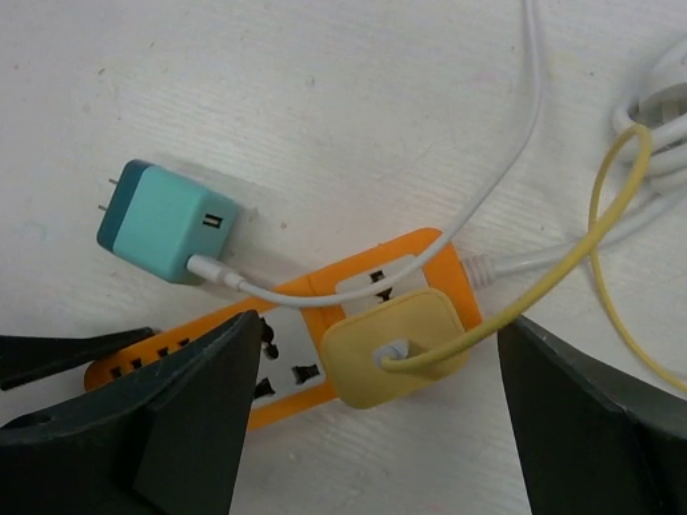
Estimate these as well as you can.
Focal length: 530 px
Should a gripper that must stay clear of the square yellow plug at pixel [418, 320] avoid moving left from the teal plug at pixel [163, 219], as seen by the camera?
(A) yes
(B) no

B

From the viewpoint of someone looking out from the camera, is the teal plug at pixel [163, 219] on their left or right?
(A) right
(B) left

B

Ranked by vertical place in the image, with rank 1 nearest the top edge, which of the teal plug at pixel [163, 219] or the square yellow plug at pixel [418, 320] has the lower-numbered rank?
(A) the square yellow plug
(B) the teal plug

B

